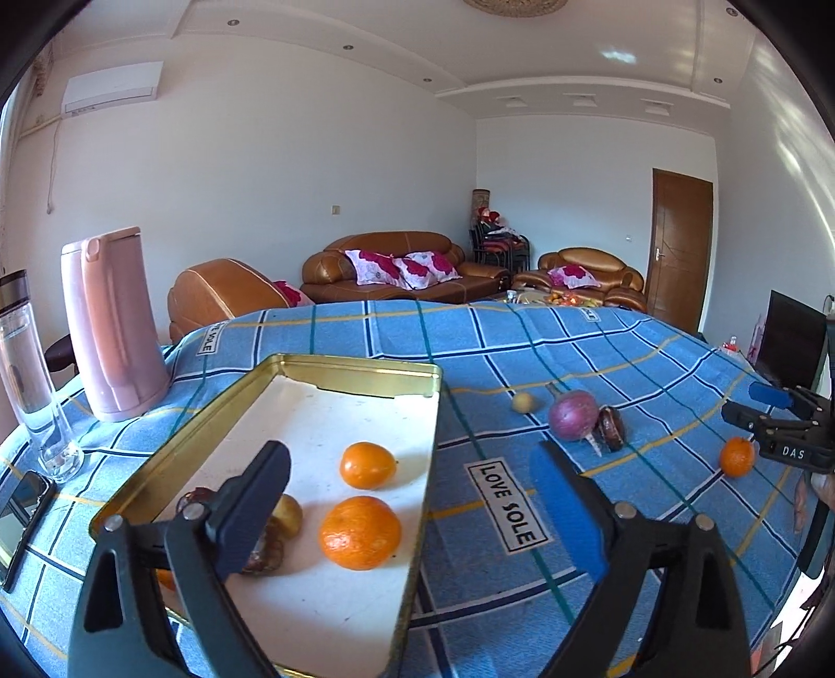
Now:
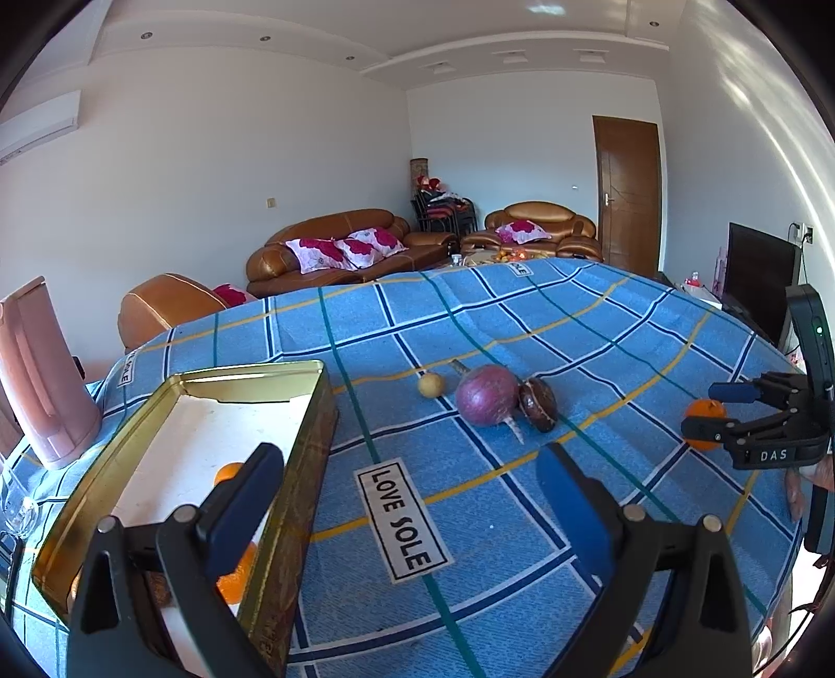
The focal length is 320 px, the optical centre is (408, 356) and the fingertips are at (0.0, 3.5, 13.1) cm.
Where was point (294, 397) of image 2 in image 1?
[400, 395]
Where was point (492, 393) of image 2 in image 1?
[582, 413]
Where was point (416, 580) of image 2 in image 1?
[526, 552]
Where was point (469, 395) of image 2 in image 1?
[564, 412]
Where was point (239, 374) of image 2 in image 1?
[348, 365]
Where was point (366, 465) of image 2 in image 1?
[474, 460]
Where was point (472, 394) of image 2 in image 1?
[566, 411]
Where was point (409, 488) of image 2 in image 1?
[513, 481]
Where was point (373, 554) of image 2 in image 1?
[489, 531]
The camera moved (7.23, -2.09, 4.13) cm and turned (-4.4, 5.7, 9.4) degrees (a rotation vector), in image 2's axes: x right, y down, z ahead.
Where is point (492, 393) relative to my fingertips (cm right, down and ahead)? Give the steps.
Same point in image 1: (582, 413)
Lens distortion: too large to triangulate
Estimated depth ~ 22.8 cm
Right of the camera ~ 6.2 cm
Down from the camera ~ 2.7 cm
Offset = (right, down, depth) - fingertips = (6.2, 2.7, 22.8) - (0.0, 3.5, 13.1) = (6.2, -0.8, 9.7) cm
Between the fingers? no
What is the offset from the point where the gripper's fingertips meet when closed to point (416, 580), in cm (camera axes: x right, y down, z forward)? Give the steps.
Same point in image 1: (526, 552)
Lens distortion: too large to triangulate
Estimated depth ~ 14.2 cm
Right of the camera ~ 0.5 cm
Down from the camera ~ 12.1 cm
Offset = (right, down, depth) - fingertips = (0.5, 12.1, 14.2) - (0.0, 3.5, 13.1) = (0.5, 8.6, 1.1) cm
Between the fingers? no
